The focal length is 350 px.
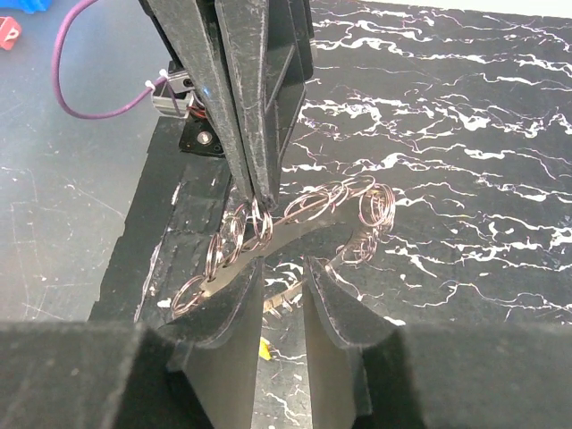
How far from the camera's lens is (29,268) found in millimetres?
424

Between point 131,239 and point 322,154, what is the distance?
27.0 centimetres

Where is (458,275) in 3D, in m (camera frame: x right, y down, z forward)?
(0.202, 0.067, 0.408)

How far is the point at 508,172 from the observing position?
0.460 m

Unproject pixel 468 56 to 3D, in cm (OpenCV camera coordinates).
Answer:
(28.5, -25.2, 54.1)

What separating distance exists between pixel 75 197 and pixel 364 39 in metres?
0.491

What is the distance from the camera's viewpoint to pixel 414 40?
558mm

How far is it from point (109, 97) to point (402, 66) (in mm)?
451

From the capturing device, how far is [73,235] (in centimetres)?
44.0

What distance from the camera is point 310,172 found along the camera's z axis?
467 millimetres

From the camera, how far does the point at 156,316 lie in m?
0.400

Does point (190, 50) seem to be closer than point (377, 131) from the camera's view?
Yes

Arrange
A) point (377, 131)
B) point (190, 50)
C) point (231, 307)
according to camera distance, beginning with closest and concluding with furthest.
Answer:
point (231, 307)
point (190, 50)
point (377, 131)

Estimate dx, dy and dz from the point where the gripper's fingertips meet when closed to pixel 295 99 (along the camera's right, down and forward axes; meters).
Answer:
(0.006, -0.078, 0.024)

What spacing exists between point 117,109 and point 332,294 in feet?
1.731

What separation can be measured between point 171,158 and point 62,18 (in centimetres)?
37.1

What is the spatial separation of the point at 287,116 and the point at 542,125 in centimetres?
48.9

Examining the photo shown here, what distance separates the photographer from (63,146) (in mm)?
495

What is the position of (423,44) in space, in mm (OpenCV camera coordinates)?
(218, -277, 554)

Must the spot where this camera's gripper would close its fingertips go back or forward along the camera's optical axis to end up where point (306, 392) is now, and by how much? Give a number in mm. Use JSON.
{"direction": "forward", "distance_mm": 215}

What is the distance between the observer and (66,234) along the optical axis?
440mm

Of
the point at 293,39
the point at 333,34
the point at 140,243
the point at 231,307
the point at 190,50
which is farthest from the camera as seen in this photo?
the point at 333,34

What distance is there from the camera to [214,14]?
0.137m

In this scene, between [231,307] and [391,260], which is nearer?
[231,307]

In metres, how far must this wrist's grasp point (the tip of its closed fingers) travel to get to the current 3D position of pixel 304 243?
0.279

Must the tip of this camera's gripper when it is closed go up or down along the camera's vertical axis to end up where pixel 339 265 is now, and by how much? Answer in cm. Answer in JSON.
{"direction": "down", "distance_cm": 3.7}

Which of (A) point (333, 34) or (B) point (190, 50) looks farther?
(A) point (333, 34)
